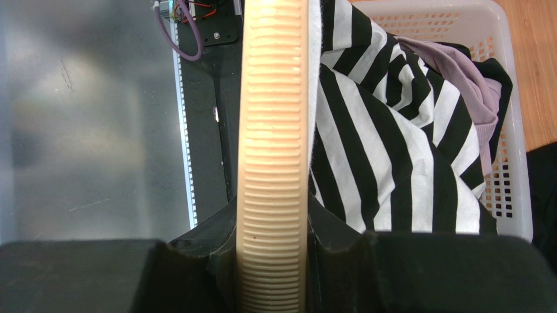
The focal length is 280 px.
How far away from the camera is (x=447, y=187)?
0.238 metres

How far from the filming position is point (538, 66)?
0.466m

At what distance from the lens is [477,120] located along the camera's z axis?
307mm

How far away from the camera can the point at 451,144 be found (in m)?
0.256

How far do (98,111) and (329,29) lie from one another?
43.6 cm

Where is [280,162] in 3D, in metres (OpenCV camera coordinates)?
(0.001, 0.002, 0.069)

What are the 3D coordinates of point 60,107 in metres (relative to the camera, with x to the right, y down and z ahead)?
(-0.387, -0.087, 0.501)

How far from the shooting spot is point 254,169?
71 mm

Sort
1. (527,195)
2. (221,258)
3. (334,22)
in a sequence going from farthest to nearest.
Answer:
(527,195) > (334,22) > (221,258)

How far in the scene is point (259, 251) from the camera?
0.242 feet

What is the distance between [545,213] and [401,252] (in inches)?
20.61

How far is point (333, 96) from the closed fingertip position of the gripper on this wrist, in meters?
0.157

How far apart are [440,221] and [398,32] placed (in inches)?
11.78

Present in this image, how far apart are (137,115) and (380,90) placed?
0.406m

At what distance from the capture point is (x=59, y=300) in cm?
3.0

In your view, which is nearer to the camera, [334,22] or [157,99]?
[334,22]

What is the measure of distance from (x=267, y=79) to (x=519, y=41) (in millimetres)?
603

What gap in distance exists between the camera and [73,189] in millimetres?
486

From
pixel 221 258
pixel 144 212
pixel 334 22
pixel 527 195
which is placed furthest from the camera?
pixel 144 212

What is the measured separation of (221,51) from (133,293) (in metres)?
0.508

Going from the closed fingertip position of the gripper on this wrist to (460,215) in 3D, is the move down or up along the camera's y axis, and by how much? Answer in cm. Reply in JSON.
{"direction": "down", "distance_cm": 3.4}

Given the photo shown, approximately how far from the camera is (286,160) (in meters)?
0.069

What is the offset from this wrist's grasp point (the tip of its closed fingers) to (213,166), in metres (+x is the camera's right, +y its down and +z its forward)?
(-0.102, 0.001, 0.324)

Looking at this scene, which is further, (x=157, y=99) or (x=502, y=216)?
(x=157, y=99)

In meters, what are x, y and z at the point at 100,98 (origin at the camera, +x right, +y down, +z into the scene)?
(-0.313, -0.103, 0.498)

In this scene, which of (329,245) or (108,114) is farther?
(108,114)

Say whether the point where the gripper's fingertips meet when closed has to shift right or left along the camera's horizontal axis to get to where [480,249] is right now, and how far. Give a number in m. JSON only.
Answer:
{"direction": "right", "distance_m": 0.025}
